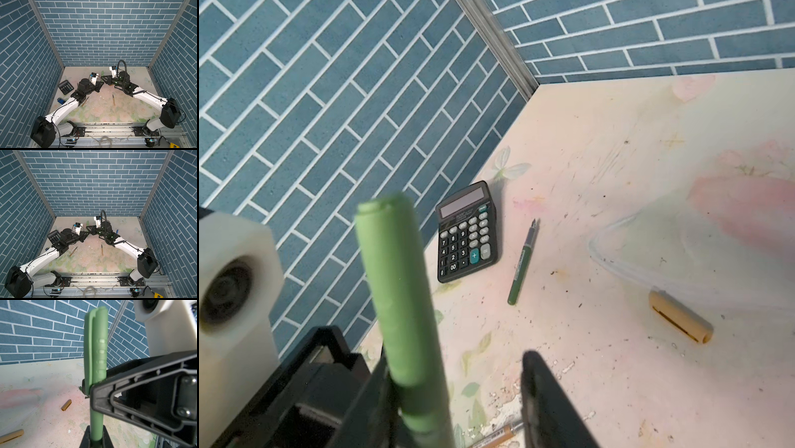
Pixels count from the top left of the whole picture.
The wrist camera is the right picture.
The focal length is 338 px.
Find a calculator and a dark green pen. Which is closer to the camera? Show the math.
Calculator: at (466, 241), depth ≈ 57.0 cm
Dark green pen: at (521, 263), depth ≈ 48.1 cm
Compare the depths: 48.1 < 57.0
Closer to the camera: dark green pen
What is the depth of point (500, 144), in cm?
70.5
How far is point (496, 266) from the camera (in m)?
0.520
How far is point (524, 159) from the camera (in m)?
0.628
